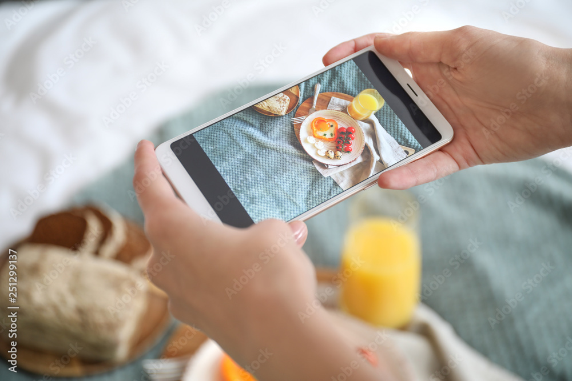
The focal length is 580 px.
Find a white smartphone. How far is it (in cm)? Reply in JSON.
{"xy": [304, 143], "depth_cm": 36.0}
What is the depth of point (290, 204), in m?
0.34
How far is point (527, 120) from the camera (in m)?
0.39
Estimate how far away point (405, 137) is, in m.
0.37
